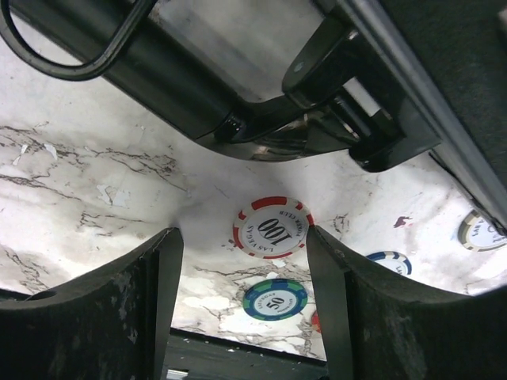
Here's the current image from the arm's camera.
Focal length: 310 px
Could you estimate how far the blue disc near 277,298 is from the fingertips of the gripper in cm?
Distance from the fingertips to the blue disc near 277,298: 6.3cm.
Say how far the tool tip is from the red-and-white chip near 270,229. Use cm.
The Euclidean distance from the gripper fingertips to the red-and-white chip near 270,229 is 1.4cm.
